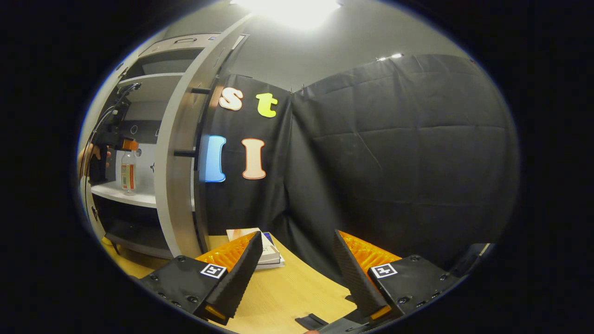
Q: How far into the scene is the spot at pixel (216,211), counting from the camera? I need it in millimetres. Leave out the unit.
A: 756
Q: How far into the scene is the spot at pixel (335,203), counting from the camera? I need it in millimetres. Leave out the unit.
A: 823
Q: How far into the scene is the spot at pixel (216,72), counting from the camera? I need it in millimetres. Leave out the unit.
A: 297
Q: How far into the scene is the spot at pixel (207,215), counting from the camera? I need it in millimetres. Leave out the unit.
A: 711
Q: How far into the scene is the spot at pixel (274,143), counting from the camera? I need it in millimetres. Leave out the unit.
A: 1105
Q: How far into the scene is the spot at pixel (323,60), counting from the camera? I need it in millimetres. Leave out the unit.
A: 1118
